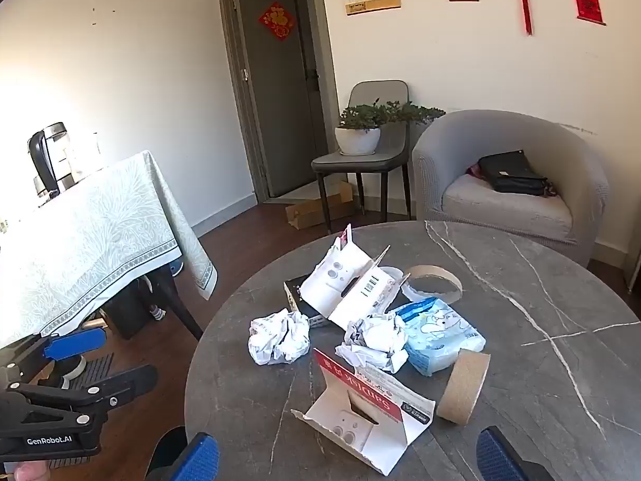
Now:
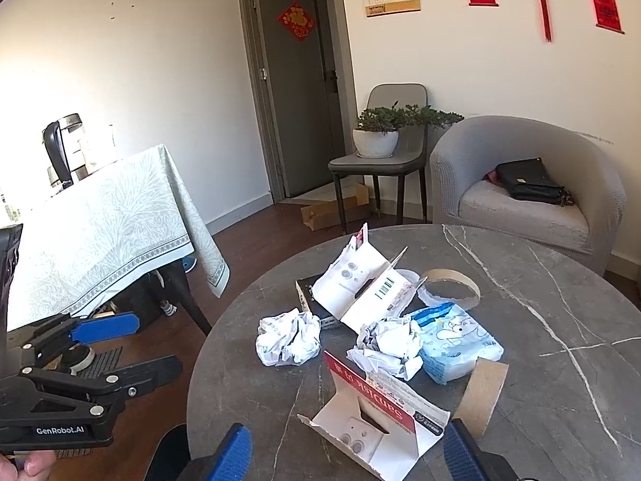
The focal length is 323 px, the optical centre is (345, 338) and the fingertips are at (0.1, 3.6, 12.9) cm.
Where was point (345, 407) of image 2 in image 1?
[336, 401]
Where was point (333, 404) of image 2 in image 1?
[324, 399]
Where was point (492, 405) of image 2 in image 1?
[476, 394]
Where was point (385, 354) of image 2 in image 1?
[371, 349]
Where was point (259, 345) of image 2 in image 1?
[251, 345]
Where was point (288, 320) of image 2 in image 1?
[278, 320]
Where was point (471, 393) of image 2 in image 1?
[455, 383]
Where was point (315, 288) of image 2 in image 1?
[303, 289]
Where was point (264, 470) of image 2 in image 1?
[261, 464]
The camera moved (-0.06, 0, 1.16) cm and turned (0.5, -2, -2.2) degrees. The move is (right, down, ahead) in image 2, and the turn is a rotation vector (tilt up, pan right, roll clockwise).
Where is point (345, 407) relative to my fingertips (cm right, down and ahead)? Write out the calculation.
In image 1: (336, 401)
Lens distortion: small
Corrected for the turn = (336, 401) rotated by (-0.5, 2, 2.2) degrees = (345, 404)
Parallax in y = 404 − 407 = -3 px, too small to triangulate
Estimated depth ≈ 21.5 cm
Right of the camera = (x − centre x) × depth ÷ focal length = (345 − 345) × 21.5 ÷ 323 = 0.0 cm
Down from the camera = (y − centre y) × depth ÷ focal length = (407 − 338) × 21.5 ÷ 323 = 4.6 cm
From the fingertips = (right, down, depth) − fingertips = (0.0, 4.6, 21.5) − (0.1, 3.6, 12.9) = (-0.1, 1.0, 8.6) cm
Between the fingers? no
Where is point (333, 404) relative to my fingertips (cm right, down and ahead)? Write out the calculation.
In image 1: (324, 399)
Lens distortion: small
Corrected for the turn = (324, 399) rotated by (-0.5, 2, 2.2) degrees = (333, 401)
Parallax in y = 401 − 404 = -3 px, too small to triangulate
Estimated depth ≈ 22.0 cm
Right of the camera = (x − centre x) × depth ÷ focal length = (333 − 345) × 22.0 ÷ 323 = -0.8 cm
Down from the camera = (y − centre y) × depth ÷ focal length = (404 − 338) × 22.0 ÷ 323 = 4.5 cm
From the fingertips = (right, down, depth) − fingertips = (-0.8, 4.5, 22.0) − (0.1, 3.6, 12.9) = (-0.9, 0.9, 9.1) cm
Between the fingers? no
